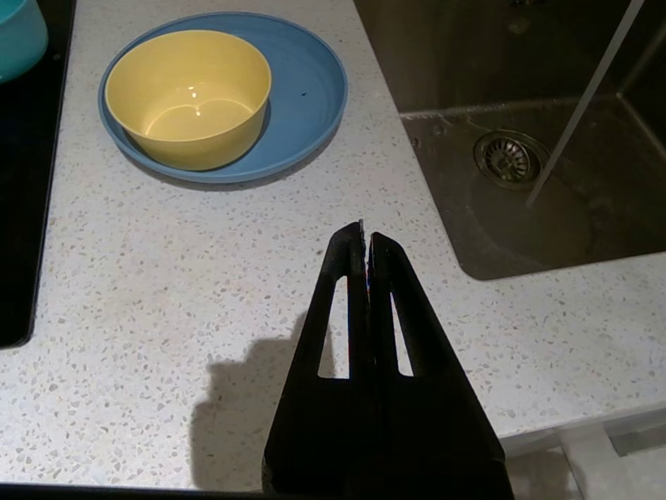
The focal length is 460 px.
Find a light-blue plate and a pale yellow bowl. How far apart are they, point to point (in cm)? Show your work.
Light-blue plate: pixel (307, 97), depth: about 38.1 cm
Pale yellow bowl: pixel (189, 83), depth: about 37.3 cm
Gap across the image: about 9.7 cm
Depth gap = 38.1 - 37.3 = 0.8 cm
Straight-line distance = sqrt(gap across the image^2 + depth gap^2) = sqrt(9.7^2 + 0.8^2) = 9.7 cm
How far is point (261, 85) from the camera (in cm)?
35.1
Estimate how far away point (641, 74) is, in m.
0.69
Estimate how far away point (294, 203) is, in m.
0.34
